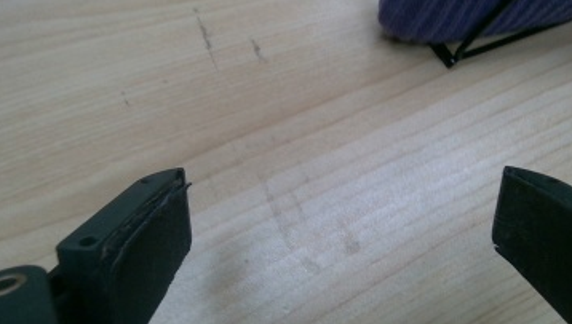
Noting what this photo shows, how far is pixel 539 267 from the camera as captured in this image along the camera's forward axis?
0.077 metres

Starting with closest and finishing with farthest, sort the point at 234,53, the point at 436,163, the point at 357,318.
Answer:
the point at 357,318, the point at 436,163, the point at 234,53

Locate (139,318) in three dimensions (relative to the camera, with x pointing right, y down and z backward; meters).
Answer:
(-0.029, 0.031, -0.070)

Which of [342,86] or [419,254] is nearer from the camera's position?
[419,254]

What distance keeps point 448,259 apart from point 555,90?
0.100 metres

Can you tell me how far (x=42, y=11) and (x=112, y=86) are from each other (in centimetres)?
6.7

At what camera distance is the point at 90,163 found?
0.488ft

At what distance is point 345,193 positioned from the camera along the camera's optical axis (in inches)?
5.44

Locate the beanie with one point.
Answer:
[476,2]

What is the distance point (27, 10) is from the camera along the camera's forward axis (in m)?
0.187

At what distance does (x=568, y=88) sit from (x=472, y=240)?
9.2 centimetres

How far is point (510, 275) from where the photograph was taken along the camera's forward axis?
12.2 centimetres

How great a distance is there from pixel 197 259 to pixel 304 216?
4.3 cm

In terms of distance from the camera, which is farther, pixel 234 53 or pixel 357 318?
pixel 234 53

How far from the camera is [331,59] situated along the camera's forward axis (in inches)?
6.57

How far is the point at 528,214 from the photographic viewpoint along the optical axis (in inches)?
3.10

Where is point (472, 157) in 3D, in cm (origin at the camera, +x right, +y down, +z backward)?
(7.9, -0.2, -14.2)

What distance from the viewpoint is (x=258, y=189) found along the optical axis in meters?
0.141
